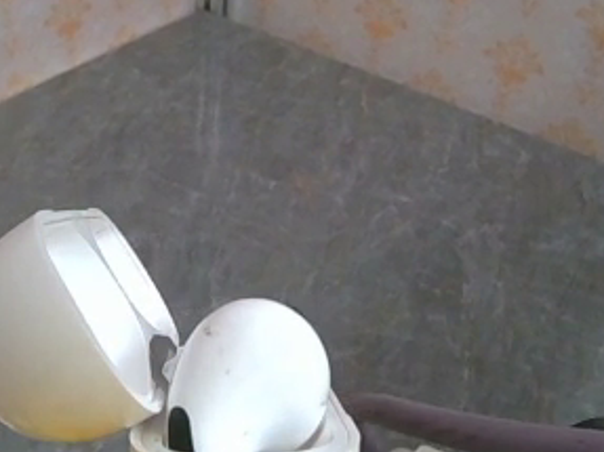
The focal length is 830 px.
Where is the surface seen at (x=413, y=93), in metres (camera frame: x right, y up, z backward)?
(0.103, 0.124, -0.787)

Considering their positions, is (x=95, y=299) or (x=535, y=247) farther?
(x=535, y=247)

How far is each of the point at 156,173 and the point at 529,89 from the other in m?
0.369

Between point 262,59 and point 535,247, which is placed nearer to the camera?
point 535,247

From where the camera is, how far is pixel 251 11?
92.3 centimetres

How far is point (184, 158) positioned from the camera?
2.153 ft

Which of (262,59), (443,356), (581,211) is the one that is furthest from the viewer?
(262,59)

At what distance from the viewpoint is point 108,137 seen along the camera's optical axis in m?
0.670

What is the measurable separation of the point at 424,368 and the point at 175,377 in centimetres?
44.8

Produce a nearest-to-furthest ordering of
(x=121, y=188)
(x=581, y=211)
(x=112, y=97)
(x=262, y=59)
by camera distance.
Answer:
(x=121, y=188), (x=581, y=211), (x=112, y=97), (x=262, y=59)

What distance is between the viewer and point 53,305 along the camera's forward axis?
6.6 centimetres

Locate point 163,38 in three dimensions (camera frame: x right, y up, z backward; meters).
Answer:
(-0.140, 0.188, -0.824)

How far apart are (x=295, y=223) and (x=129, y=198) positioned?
0.124 meters

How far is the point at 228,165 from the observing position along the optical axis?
658mm

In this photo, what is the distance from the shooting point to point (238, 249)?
0.577m

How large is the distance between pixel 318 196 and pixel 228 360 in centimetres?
56.5

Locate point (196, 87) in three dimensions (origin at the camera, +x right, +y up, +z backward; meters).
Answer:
(-0.097, 0.127, -0.750)

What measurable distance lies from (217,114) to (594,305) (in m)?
0.340

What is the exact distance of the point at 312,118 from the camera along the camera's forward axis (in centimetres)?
72.7

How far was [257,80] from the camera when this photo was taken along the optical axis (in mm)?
774

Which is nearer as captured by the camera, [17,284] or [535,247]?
[17,284]

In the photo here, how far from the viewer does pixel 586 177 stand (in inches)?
27.69
